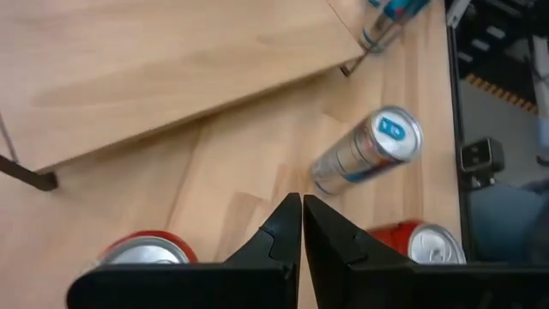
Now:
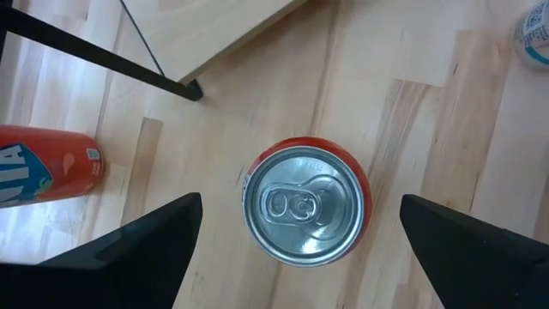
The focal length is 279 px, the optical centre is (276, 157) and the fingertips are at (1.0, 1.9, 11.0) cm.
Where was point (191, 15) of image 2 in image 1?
[66, 117]
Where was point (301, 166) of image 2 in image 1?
[149, 253]
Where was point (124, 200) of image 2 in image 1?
out of view
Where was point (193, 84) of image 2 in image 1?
[49, 175]
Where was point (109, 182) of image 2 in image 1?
out of view
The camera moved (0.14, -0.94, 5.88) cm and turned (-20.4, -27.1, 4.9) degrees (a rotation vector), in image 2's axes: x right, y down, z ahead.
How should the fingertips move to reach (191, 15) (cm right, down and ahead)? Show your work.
Same point in image 1: (66, 117)
Lens distortion: small, but the parallax is too slight for a reliable depth
Estimated depth ≈ 21.7 cm
Right of the camera = (x − centre x) × depth / focal length = (191 − 276) × 21.7 / 279 = -6.6 cm
Down from the camera = (y − centre y) × depth / focal length = (15 − 157) × 21.7 / 279 = -11.0 cm
From the fingertips = (right, down, depth) − fingertips = (-6.6, -11.0, 21.7) − (1.0, 1.9, 11.0) = (-7.6, -12.9, 10.7) cm
Between the fingers? no
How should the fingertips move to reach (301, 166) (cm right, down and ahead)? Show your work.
Same point in image 1: (149, 253)
Lens distortion: small
Corrected for the turn = (149, 253) rotated by (20.4, 27.1, -4.9) degrees = (296, 149)
Parallax in y = 149 − 166 = -17 px
Pixels from centre = 149 − 157 = -8 px
Depth = (focal length × move down − pixels from centre × move ahead) / parallax = (279 × (-0.94) − (-8) × 5.88) / (-17) = (-262.26 − (-47.04)) / (-17) = -215.22 / (-17) = 12.7 cm
Right of the camera = (x − centre x) × depth / focal length = (301 − 276) × 12.7 / 279 = 1.1 cm
Down from the camera = (y − centre y) × depth / focal length = (166 − 157) × 12.7 / 279 = 0.4 cm
From the fingertips = (right, down, depth) − fingertips = (1.1, 0.4, 12.7) − (1.0, 1.9, 11.0) = (0.1, -1.5, 1.7) cm
Between the fingers? no
